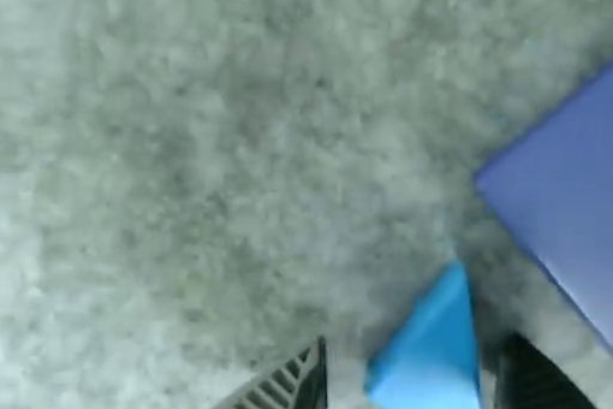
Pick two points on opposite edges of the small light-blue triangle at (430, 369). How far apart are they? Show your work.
Actual span ≈ 2.3 cm
Endpoints: (367, 375), (478, 365)
Apparent span = √((478 - 367)² + (375 - 365)²) = 111 px
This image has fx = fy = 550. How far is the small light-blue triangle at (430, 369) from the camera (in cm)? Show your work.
Distance = focal length × actual span / apparent span = 550 × 2.3 / 111 = 11.4 cm
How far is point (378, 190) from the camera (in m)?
0.103
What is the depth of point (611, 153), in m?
0.100
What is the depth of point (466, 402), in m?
0.111
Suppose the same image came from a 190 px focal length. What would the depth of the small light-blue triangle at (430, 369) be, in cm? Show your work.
Distance = focal length × actual span / apparent span = 190 × 2.3 / 111 = 3.9 cm
